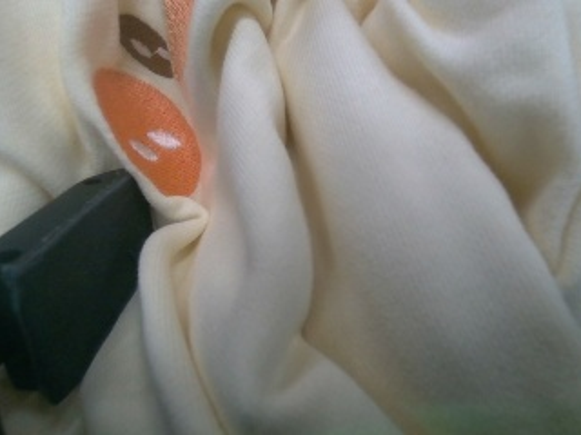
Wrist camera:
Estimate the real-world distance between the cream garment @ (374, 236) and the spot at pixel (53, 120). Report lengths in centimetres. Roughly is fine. 6
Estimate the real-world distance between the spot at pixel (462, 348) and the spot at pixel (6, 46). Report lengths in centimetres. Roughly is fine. 8
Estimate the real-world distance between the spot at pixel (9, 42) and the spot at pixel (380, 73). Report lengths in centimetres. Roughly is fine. 6
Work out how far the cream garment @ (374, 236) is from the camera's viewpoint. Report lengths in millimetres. 53
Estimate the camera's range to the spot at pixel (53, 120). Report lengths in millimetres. 70
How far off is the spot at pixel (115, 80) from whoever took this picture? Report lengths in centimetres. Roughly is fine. 7
